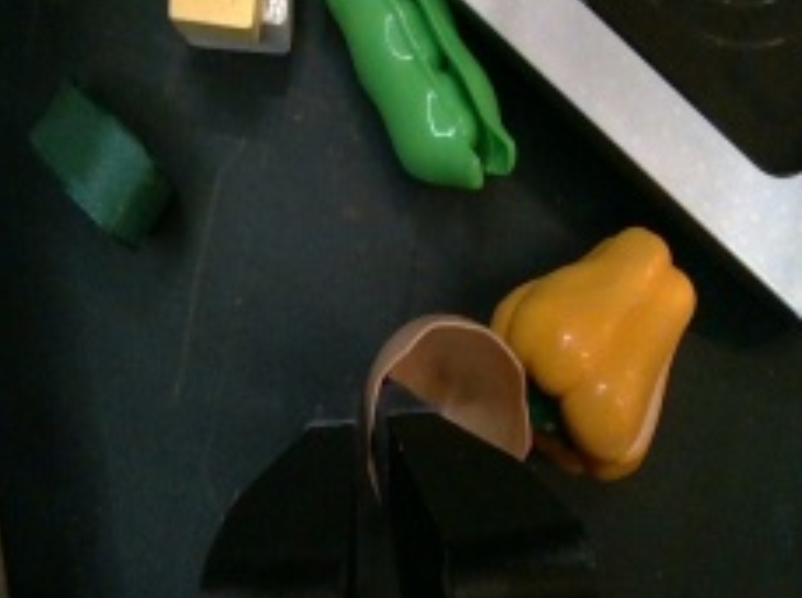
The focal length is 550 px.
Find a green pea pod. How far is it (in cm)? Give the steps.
Position in the image: (436, 103)
Endpoints: (350, 50), (444, 3)
Size in the image = √((444 - 350)² + (50 - 3)²) = 105 px
Physical size ≈ 3.0 cm
Distance from the camera = focal length × physical size / size in the image = 550 × 3.0 / 105 = 15.7 cm
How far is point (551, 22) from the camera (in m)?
0.157
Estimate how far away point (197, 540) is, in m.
0.192
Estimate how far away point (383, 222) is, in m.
0.190
